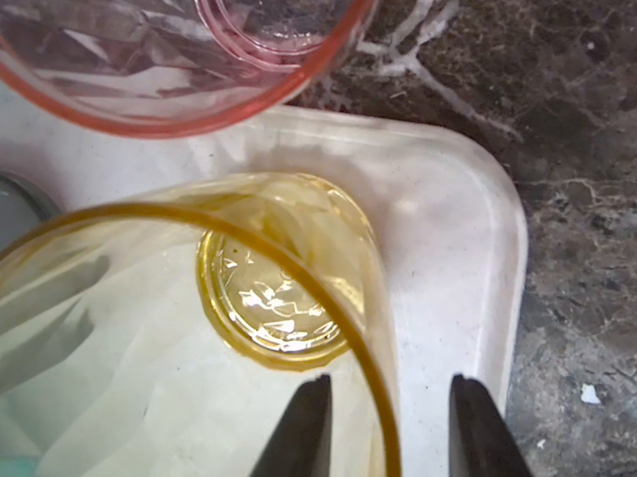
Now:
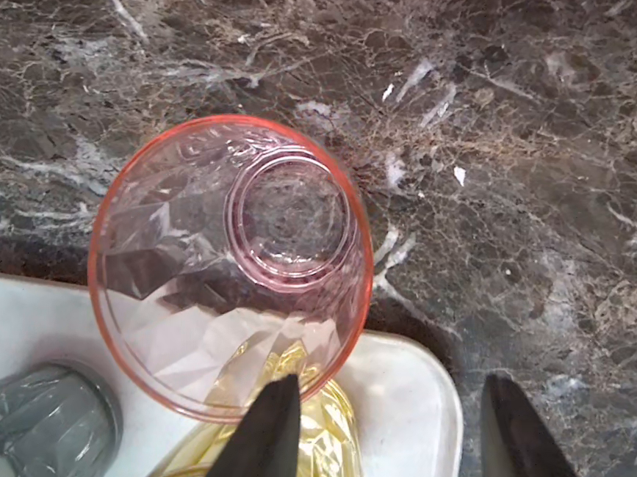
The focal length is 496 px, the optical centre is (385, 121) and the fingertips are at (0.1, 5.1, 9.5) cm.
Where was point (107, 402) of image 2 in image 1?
[44, 214]
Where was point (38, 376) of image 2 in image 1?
out of view
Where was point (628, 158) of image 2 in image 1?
out of view
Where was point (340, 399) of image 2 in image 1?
[354, 208]
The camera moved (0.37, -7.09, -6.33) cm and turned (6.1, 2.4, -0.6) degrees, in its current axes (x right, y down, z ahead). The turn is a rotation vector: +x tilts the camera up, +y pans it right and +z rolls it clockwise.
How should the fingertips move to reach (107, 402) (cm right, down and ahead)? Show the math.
Match in image 1: (44, 214)
Lens distortion: small, but non-square pixels can throw off triangulation
Depth by eye ≈ 22.5 cm
Right of the camera ≈ -12.7 cm
Down from the camera ≈ 11.9 cm
From the fingertips = (right, down, depth) - fingertips = (-12.7, 11.9, 22.5) - (0.1, 5.1, 9.5) = (-12.8, 6.8, 13.0) cm
Between the fingers? no
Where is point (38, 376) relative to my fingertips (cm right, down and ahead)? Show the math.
Match in image 1: out of view, so can't triangulate
Depth by eye ≈ 21.1 cm
Right of the camera ≈ -14.8 cm
Down from the camera ≈ 10.2 cm
From the fingertips = (right, down, depth) - fingertips = (-14.8, 10.2, 21.1) - (0.1, 5.1, 9.5) = (-14.9, 5.1, 11.6) cm
Between the fingers? no
